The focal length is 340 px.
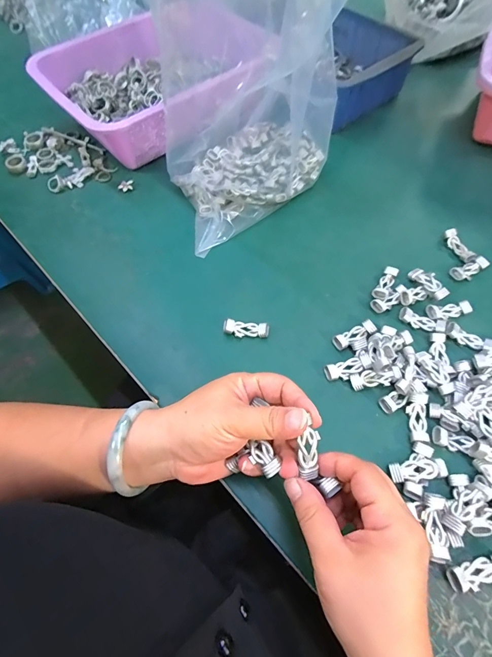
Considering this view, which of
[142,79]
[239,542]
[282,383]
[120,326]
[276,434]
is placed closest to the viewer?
[276,434]

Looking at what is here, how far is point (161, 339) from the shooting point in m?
0.350

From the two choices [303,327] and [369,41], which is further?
[369,41]

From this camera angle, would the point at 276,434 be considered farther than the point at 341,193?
No

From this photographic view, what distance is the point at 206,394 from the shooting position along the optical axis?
0.817ft

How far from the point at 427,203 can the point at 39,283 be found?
44.22 inches

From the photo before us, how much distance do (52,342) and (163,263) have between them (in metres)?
0.930

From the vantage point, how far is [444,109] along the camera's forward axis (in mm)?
540

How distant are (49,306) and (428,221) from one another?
1097 millimetres

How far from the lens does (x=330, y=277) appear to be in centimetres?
38.1

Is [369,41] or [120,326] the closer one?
[120,326]

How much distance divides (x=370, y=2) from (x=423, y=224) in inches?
15.40

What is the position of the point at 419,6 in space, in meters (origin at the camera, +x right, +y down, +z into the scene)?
(0.289, -0.537, 0.574)

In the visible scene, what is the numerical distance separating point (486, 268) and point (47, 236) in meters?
0.503

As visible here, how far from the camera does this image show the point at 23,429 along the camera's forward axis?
25.9 cm

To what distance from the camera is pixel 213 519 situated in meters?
0.314

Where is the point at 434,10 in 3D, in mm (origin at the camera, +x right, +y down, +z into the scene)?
(310, -523, 566)

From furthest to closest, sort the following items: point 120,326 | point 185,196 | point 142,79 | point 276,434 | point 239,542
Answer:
point 142,79 > point 185,196 > point 120,326 > point 239,542 > point 276,434

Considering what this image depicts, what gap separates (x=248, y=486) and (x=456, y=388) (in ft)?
0.659

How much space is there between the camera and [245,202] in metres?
0.428

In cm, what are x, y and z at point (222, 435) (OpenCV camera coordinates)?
(-1.5, 7.1, 22.7)

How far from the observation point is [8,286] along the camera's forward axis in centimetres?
109.6

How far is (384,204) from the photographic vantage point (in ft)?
1.468
